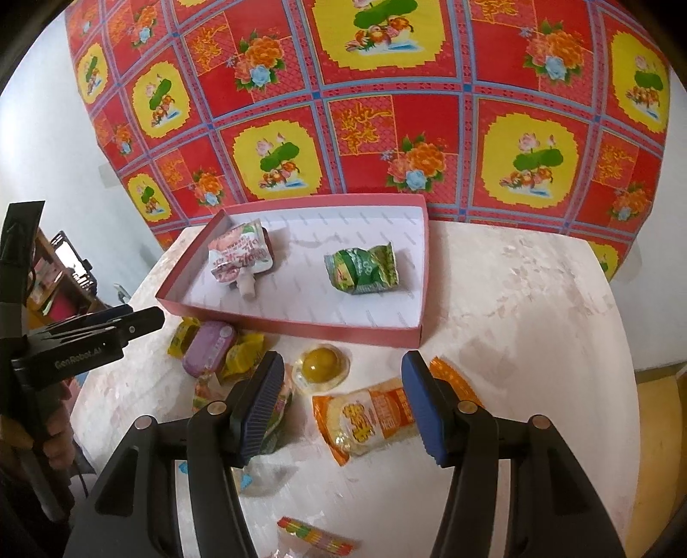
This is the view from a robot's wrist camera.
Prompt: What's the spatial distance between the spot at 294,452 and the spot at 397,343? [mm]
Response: Estimated: 109 mm.

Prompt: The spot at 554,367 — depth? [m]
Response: I'd estimate 0.149 m.

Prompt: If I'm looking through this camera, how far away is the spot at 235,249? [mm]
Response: 271 mm, roughly.

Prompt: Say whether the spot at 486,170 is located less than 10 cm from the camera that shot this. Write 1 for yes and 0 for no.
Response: 0

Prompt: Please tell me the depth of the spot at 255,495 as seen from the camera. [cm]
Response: The depth is 13.4 cm.

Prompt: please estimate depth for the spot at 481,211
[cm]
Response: Around 26.9 cm.

